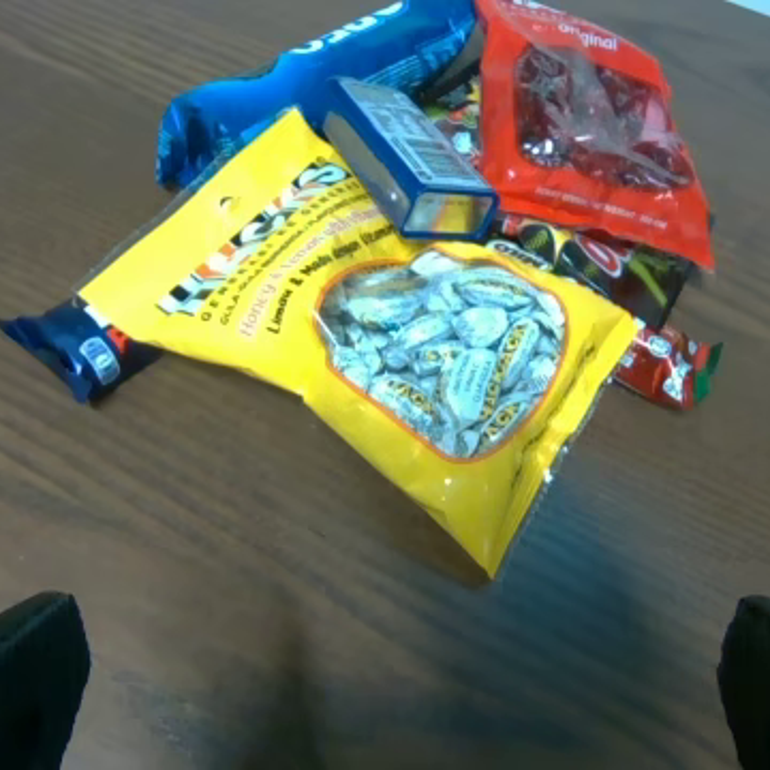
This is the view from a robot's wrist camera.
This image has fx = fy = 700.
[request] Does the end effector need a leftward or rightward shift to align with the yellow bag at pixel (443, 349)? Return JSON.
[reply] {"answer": "right"}
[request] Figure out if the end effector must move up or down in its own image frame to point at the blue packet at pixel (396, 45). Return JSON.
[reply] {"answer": "up"}
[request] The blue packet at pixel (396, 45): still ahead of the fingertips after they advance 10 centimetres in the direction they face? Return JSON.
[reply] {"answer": true}
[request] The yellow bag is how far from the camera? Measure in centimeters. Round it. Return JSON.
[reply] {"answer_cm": 22}
